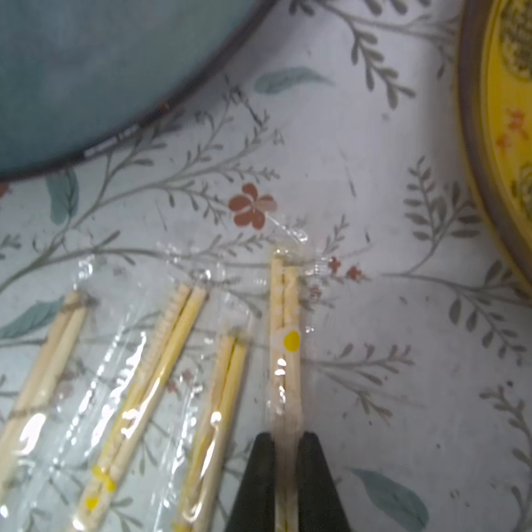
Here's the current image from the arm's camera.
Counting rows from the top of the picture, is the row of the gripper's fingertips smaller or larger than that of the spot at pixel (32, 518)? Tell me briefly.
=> The row number is smaller for the gripper's fingertips.
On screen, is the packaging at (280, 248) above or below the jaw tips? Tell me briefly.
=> The packaging at (280, 248) appears above the jaw tips in the image.
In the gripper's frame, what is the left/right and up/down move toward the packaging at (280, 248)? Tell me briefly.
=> It's 0.003 m left and 0.050 m up.
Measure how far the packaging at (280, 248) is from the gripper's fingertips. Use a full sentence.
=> The separation between the fingertips and the packaging at (280, 248) measures 0.059 m.
